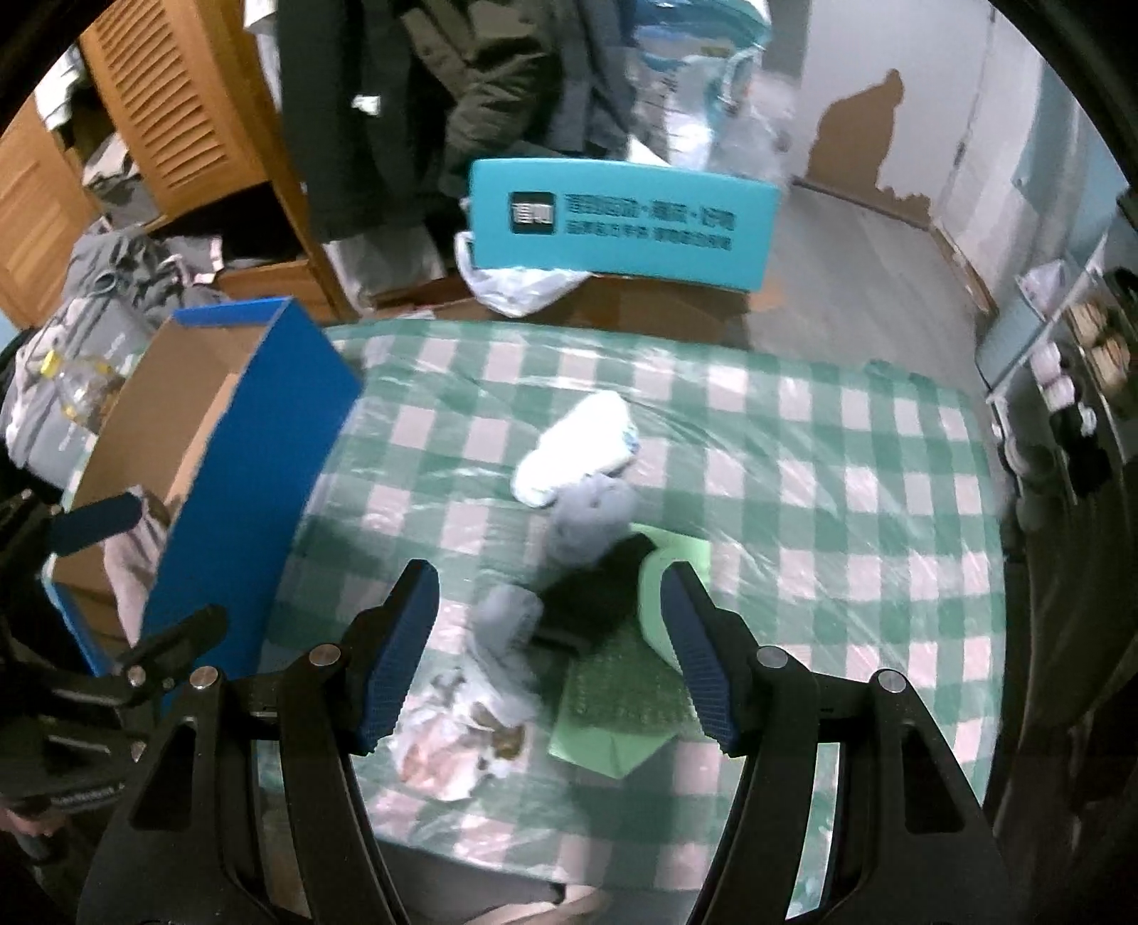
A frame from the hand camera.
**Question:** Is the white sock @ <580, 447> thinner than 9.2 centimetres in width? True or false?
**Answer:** true

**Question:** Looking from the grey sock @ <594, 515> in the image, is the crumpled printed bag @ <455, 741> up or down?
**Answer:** down

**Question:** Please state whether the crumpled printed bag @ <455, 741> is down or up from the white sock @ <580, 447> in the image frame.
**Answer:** down

